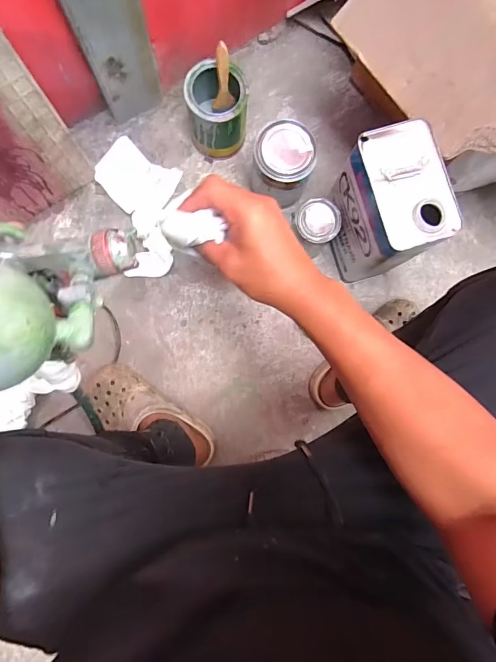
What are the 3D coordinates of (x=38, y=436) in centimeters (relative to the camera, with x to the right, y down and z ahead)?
(-21.5, 10.8, 41.3)

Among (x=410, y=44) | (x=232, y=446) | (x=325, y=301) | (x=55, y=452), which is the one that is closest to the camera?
(x=325, y=301)

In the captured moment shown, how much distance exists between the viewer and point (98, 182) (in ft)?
2.431

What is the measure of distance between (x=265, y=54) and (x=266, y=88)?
5.9 cm

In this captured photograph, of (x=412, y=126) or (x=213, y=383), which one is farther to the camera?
(x=213, y=383)

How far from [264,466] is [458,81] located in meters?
0.542

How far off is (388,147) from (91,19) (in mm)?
424

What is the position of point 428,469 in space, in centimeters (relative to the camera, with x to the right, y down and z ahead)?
(13.0, 9.9, 28.9)

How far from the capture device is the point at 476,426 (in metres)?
0.285

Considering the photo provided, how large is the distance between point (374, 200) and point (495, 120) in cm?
18.2

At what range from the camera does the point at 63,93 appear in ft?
2.172

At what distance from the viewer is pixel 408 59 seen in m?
0.533

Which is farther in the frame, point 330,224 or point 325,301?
point 330,224

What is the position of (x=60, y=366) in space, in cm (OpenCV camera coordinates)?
(-17.3, 3.3, 37.0)

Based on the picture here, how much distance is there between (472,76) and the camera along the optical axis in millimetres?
517

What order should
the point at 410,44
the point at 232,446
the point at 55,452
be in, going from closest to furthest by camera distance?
the point at 55,452, the point at 410,44, the point at 232,446

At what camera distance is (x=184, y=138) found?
2.518 feet

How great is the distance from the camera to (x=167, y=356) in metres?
0.748

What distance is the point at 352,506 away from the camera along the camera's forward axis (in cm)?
37.1

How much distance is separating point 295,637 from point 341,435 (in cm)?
20.2

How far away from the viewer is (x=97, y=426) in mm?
528

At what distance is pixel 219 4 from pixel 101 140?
30.7 cm

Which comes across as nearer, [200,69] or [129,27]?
[129,27]
